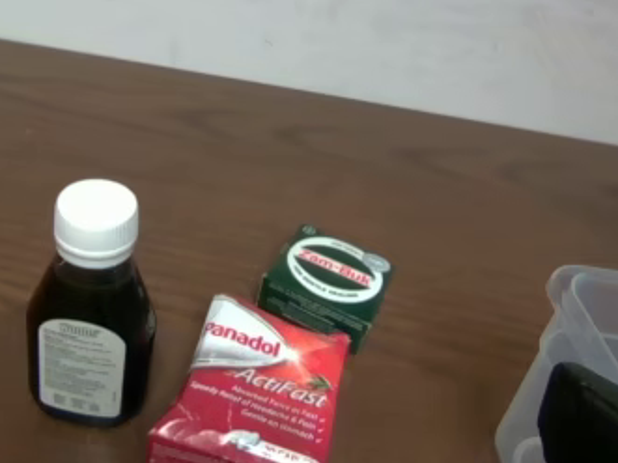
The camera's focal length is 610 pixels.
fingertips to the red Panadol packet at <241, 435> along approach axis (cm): 9.8
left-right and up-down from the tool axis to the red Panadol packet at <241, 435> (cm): 0.1 right / 12.0 down
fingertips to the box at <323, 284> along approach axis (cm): 20.3
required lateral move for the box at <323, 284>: right
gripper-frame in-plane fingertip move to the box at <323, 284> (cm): 4.6 right / 12.3 down
